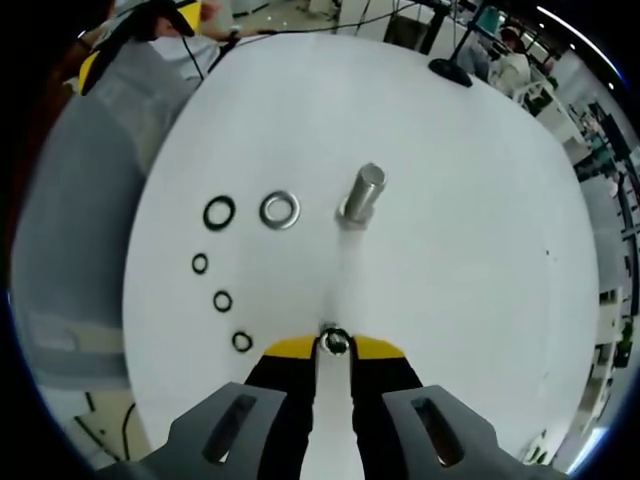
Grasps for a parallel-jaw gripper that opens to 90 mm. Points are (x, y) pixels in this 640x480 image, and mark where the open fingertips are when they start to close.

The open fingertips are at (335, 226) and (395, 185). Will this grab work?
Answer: Yes

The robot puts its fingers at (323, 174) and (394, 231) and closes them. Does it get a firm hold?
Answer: Yes

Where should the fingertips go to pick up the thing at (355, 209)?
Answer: [[337, 174], [387, 223]]

